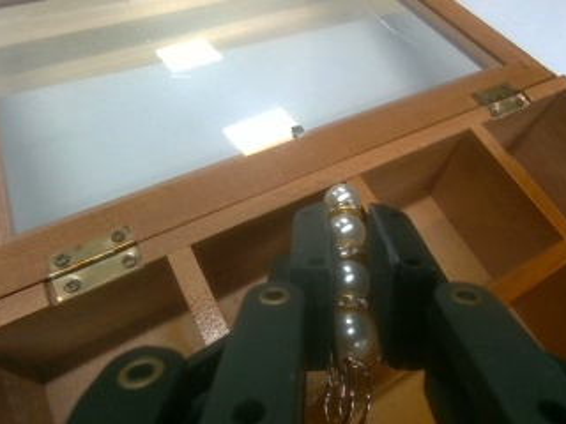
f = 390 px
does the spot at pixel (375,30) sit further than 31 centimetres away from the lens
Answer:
no
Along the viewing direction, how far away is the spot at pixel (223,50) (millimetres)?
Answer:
227 millimetres
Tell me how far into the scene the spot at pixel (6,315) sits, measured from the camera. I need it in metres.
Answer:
0.108 metres
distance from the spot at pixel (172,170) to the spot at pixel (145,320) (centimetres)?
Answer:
7.2 centimetres
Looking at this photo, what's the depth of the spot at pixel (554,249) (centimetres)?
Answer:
13.1 centimetres
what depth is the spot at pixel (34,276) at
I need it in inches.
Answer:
4.5 inches
